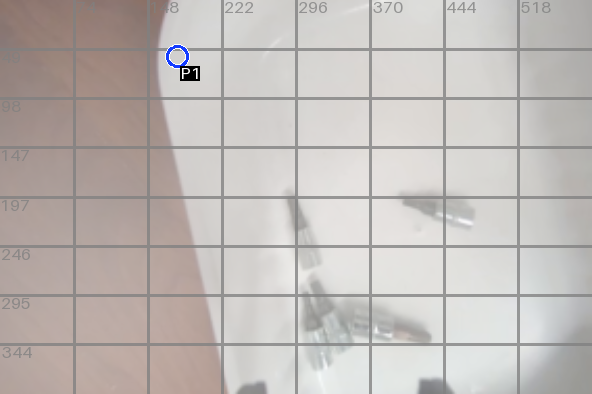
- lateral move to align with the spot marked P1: 0.065 metres to the left
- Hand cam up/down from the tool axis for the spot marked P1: up
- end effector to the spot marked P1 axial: 0.094 metres
